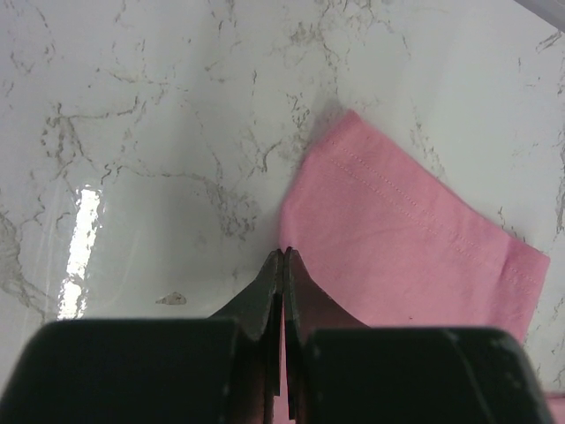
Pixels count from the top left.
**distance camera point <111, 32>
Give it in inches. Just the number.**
5

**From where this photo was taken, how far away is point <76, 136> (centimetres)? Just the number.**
12

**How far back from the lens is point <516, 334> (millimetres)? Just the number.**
213

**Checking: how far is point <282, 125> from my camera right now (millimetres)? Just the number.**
141

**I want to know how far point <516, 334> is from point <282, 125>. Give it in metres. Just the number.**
0.20

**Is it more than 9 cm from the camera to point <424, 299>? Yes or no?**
Yes.

